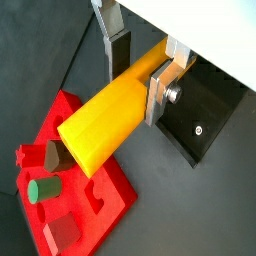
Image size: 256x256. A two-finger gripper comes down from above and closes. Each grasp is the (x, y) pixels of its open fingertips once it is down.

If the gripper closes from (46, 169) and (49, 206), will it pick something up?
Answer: Yes

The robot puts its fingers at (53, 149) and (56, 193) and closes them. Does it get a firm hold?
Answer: No

